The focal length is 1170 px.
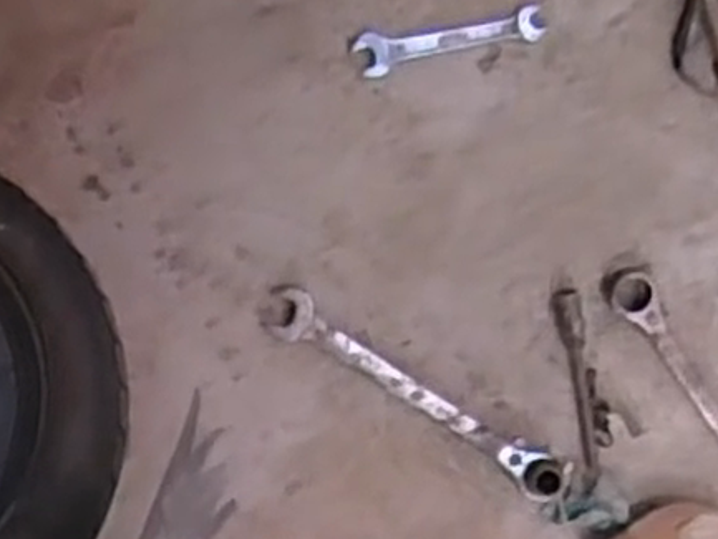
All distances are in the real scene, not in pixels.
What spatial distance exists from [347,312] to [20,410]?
0.293 metres

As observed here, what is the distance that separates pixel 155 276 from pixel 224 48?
180 millimetres

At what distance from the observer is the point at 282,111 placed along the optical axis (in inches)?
35.78

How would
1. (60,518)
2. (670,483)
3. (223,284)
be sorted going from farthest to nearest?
1. (670,483)
2. (223,284)
3. (60,518)

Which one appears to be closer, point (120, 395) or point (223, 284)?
point (120, 395)

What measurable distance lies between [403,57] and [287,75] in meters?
0.093

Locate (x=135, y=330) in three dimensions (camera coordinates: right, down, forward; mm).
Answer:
(-171, 47, 897)

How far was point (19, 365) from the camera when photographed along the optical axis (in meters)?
0.724

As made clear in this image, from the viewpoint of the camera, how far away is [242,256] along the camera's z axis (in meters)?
0.910

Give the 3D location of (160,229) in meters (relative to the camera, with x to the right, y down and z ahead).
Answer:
(-0.151, -0.030, 0.895)

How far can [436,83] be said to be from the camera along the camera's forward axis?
36.82 inches

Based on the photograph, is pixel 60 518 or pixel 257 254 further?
pixel 257 254

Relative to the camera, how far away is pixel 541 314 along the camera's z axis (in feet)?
3.171

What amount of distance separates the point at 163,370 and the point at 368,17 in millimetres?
316

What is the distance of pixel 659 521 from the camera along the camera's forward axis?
99.4 cm

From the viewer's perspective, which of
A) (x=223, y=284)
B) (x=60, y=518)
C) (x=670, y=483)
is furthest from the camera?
(x=670, y=483)

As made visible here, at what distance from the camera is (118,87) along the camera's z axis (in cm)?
88.7

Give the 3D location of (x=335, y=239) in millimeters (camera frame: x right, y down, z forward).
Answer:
(-18, -23, 927)

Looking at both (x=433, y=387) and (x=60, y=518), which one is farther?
(x=433, y=387)

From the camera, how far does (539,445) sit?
97.8 centimetres

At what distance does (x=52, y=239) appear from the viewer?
29.67 inches

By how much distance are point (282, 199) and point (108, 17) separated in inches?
7.38

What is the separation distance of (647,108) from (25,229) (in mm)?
513
